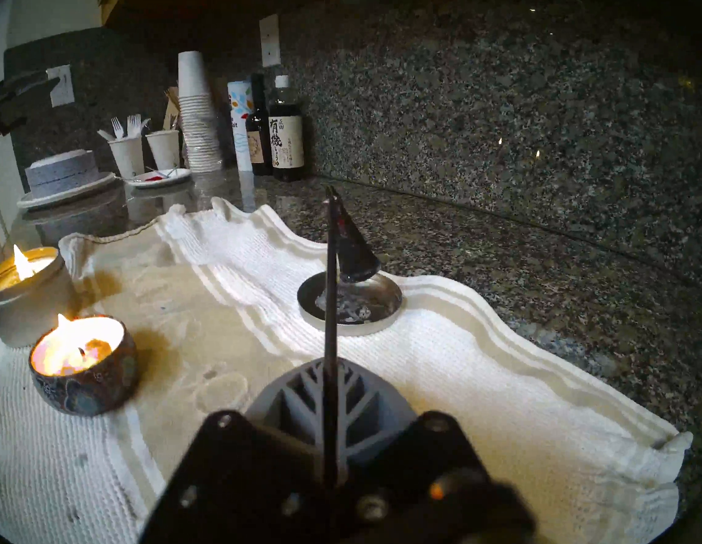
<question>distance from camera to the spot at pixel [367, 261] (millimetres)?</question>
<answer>Approximately 174 mm</answer>
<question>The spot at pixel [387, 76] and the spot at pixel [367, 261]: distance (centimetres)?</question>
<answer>Approximately 44.4 cm</answer>
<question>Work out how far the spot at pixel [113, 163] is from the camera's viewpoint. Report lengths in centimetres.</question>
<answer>Approximately 79.0 cm</answer>
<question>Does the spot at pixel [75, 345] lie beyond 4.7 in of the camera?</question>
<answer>Yes</answer>
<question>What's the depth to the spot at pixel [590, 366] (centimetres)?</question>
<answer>Approximately 18.6 cm</answer>
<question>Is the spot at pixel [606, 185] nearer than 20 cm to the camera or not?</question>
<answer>No</answer>
